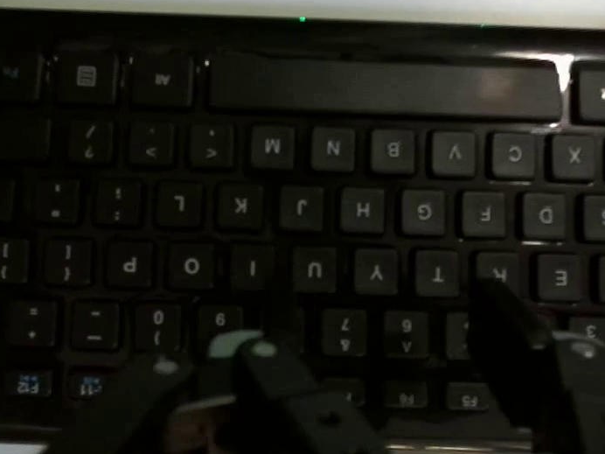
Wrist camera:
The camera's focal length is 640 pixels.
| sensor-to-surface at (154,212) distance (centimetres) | 19.6 |
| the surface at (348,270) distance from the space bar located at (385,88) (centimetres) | 5.8 |
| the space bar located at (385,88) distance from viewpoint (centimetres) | 20.4 |
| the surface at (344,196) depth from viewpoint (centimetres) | 19.9 |
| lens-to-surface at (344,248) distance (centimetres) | 19.9 |
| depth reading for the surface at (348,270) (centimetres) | 19.7 |
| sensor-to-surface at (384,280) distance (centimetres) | 19.6 |
